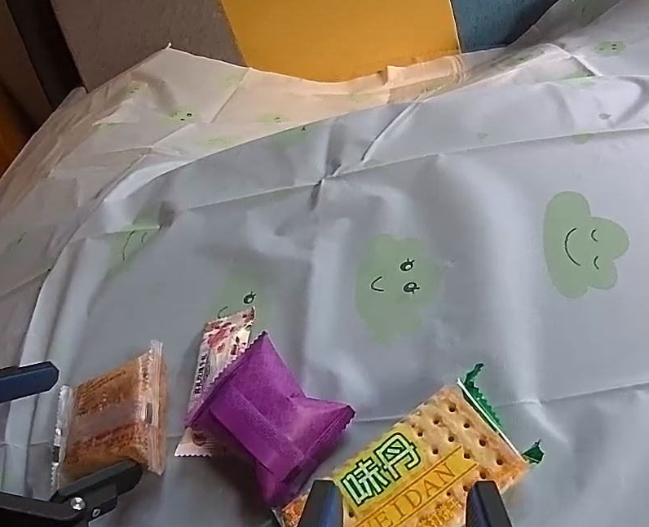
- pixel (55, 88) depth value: 1041 millimetres
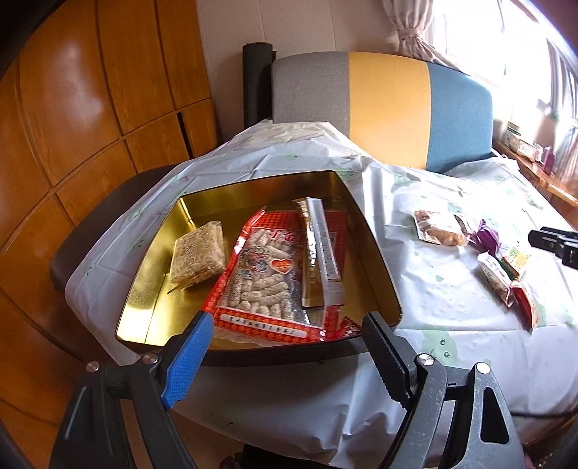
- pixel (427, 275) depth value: 237 millimetres
